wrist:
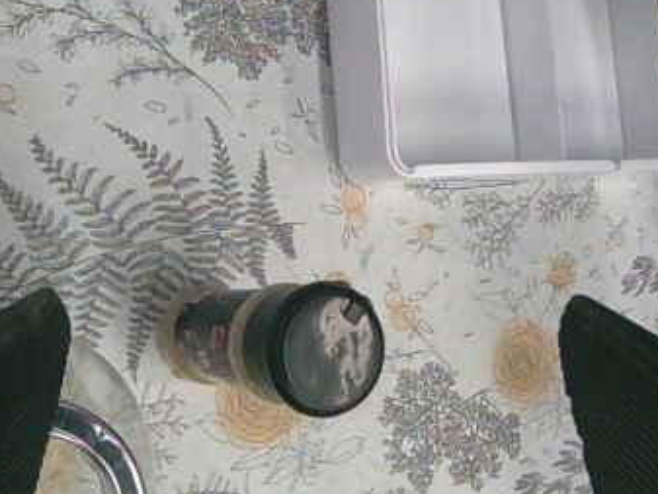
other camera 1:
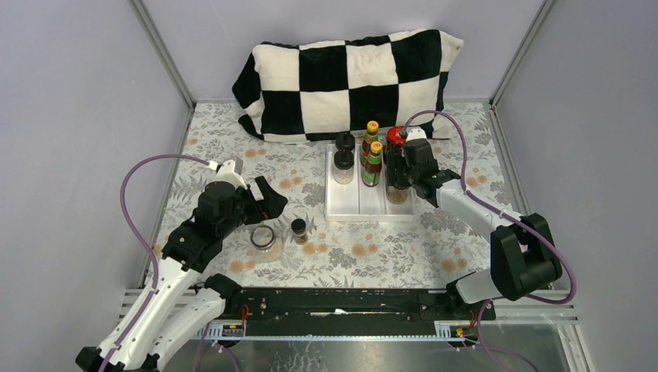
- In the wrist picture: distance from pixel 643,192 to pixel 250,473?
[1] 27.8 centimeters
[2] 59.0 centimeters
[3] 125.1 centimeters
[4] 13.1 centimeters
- [1]
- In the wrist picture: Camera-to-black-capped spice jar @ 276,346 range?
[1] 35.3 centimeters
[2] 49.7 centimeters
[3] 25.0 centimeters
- [3]
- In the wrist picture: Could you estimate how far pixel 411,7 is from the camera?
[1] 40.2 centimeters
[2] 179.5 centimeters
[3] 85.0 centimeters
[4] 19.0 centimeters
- [1]
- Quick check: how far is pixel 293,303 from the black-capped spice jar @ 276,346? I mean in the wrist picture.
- 1.4 centimeters.
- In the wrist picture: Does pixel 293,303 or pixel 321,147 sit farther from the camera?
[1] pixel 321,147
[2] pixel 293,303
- [1]
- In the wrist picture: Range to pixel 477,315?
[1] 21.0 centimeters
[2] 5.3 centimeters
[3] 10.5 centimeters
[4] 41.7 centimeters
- [4]
